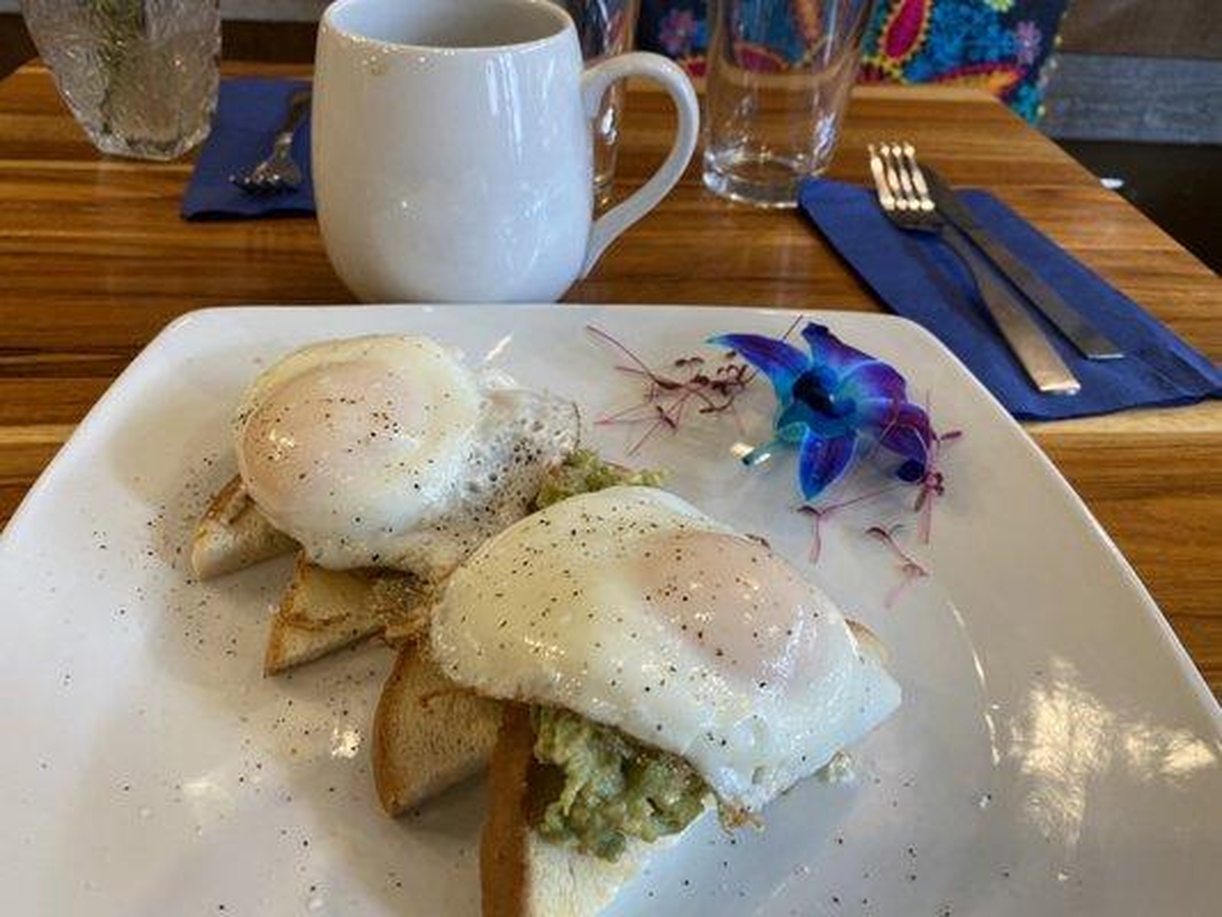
Which lies at the greater depth: the flower garnish or the toasted bread slice near (427, 732)? Answer: The flower garnish.
From where this photo was taken, how far away is the silver knife? Answer: Roughly 559 millimetres.
Camera distance of the pink microgreen sprig near (677, 388)? Answer: Roughly 469 millimetres.
